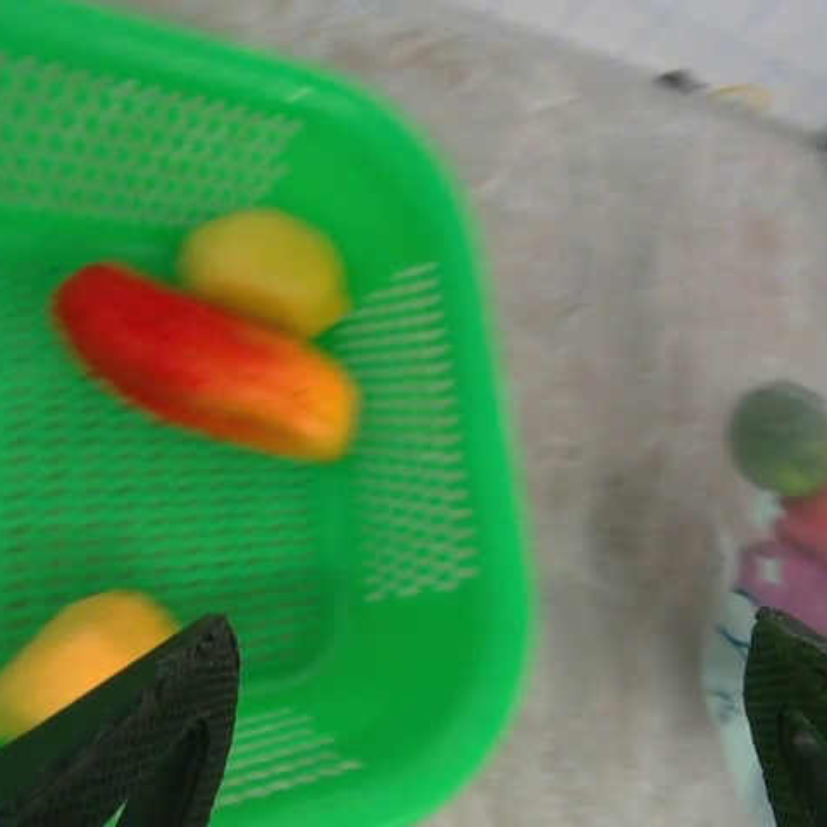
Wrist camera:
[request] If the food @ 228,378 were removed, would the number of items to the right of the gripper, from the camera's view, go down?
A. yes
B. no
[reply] B. no
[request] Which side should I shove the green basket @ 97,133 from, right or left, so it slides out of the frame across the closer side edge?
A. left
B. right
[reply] B. right
